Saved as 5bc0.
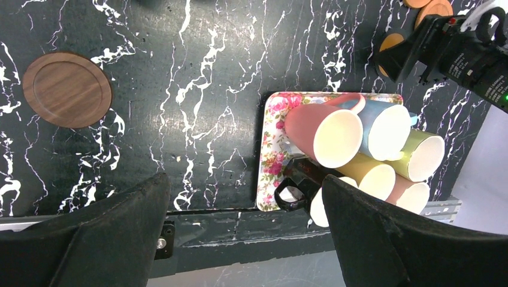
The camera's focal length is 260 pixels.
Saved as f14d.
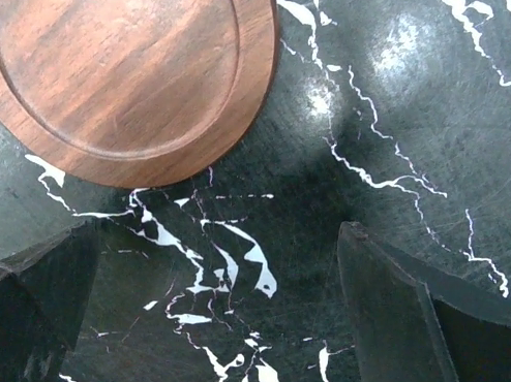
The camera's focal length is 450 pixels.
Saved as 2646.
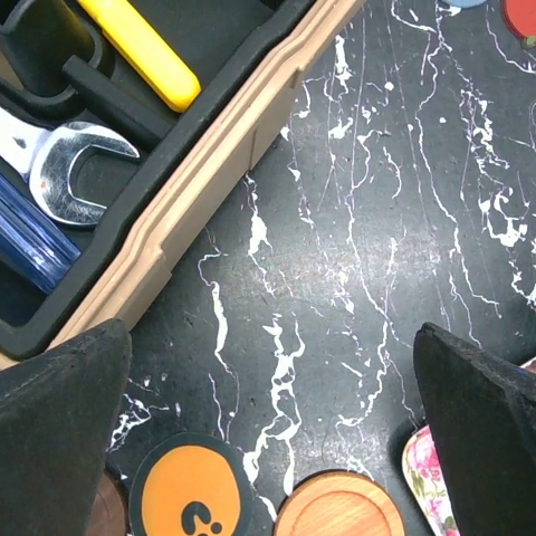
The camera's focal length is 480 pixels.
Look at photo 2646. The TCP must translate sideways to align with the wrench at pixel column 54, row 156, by 9 centimetres to the left.
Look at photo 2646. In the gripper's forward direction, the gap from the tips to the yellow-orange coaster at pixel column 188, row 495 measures 1 centimetre.
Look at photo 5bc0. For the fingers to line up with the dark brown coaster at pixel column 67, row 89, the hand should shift 21 centimetres to the left.
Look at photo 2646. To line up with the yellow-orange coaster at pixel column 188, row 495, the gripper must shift left.
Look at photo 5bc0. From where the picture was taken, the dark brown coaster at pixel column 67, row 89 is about 30 centimetres away.
